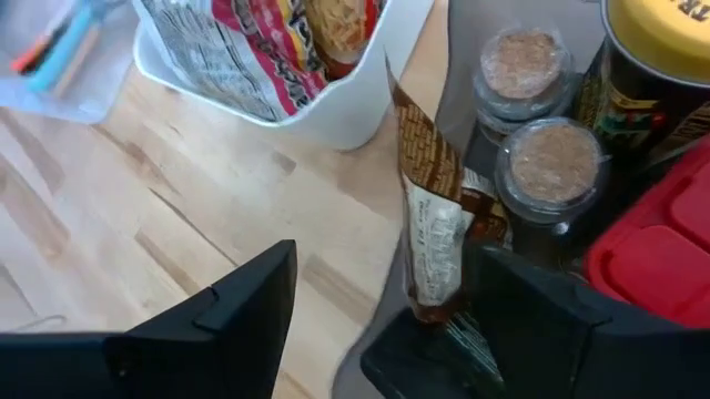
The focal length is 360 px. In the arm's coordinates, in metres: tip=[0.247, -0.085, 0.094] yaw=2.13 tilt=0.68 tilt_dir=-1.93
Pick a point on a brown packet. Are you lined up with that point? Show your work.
Brown packet: at (432, 211)
Where the gripper would land if lowered vertically: (405, 258)
Gap right in the picture ≈ 0.012 m
Gap up in the picture ≈ 0.015 m
Picture right, in the arm's axes = (cos(yaw), sin(yaw)) = (cos(2.13), sin(2.13)) = (-0.531, 0.848)
Picture up, in the arm's axes = (-sin(yaw), cos(yaw)) = (-0.848, -0.531)
Move = gap right × picture right + gap up × picture up = 0.012 × (-0.531, 0.848) + 0.015 × (-0.848, -0.531) = (-0.019, 0.002) m
Target = tip + move = (0.247, -0.085) + (-0.019, 0.002) = (0.228, -0.083) m
Length of the move = √((-0.019)² + 0.002²) = 0.019 m
Lined up (within 0.02 m)? 0.019 < 0.02, so yes
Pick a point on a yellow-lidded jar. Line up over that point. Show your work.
Yellow-lidded jar: at (661, 44)
Where the gripper would land if lowered vertically: (405, 258)
Gap right in the picture ≈ 0.070 m
Gap up in the picture ≈ 0.048 m
Picture right, in the arm's axes = (cos(yaw), sin(yaw)) = (cos(2.13), sin(2.13)) = (-0.531, 0.848)
Picture up, in the arm's axes = (-sin(yaw), cos(yaw)) = (-0.848, -0.531)
Move = gap right × picture right + gap up × picture up = 0.070 × (-0.531, 0.848) + 0.048 × (-0.848, -0.531) = (-0.078, 0.034) m
Target = tip + move = (0.247, -0.085) + (-0.078, 0.034) = (0.169, -0.051) m
Length of the move = √((-0.078)² + 0.034²) = 0.085 m
Lined up already (within 0.02 m)? 0.085 ≥ 0.02, so no
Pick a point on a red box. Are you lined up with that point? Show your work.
Red box: at (653, 261)
Where the gripper would land if lowered vertically: (405, 258)
Gap right in the picture ≈ 0.070 m
Gap up in the picture ≈ -0.001 m
Picture right, in the arm's axes = (cos(yaw), sin(yaw)) = (cos(2.13), sin(2.13)) = (-0.531, 0.848)
Picture up, in the arm's axes = (-sin(yaw), cos(yaw)) = (-0.848, -0.531)
Move = gap right × picture right + gap up × picture up = 0.070 × (-0.531, 0.848) + (-0.001) × (-0.848, -0.531) = (-0.036, 0.060) m
Target = tip + move = (0.247, -0.085) + (-0.036, 0.060) = (0.211, -0.025) m
Length of the move = √((-0.036)² + 0.060²) = 0.070 m
Lined up (within 0.02 m)? 0.070 ≥ 0.02, so no
